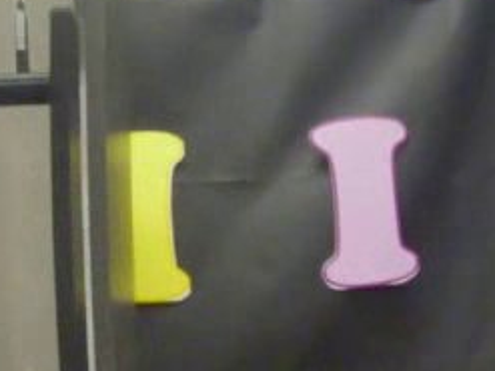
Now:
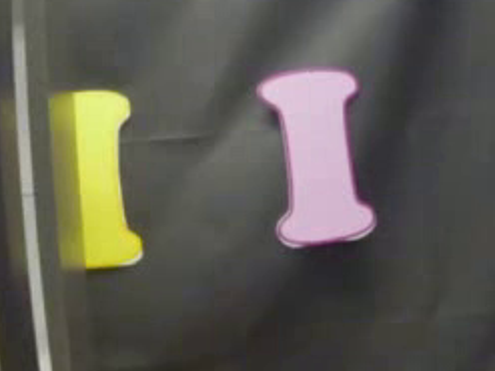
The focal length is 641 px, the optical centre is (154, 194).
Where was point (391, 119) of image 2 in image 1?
[439, 166]
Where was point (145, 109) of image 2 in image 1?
[199, 151]
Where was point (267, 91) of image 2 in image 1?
[318, 137]
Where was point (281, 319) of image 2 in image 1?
[323, 358]
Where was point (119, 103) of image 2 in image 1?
[174, 144]
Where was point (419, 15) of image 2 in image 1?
[470, 62]
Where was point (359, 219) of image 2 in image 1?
[403, 264]
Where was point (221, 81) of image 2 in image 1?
[274, 126]
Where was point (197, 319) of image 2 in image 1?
[241, 355]
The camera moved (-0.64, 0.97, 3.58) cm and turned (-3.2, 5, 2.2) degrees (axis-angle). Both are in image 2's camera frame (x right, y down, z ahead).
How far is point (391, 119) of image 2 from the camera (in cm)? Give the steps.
In image 1: (439, 166)
Lens distortion: too large to triangulate
Depth ≈ 103.7 cm
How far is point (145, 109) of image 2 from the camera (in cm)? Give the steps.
In image 1: (199, 151)
Lens distortion: too large to triangulate
Depth ≈ 105.1 cm
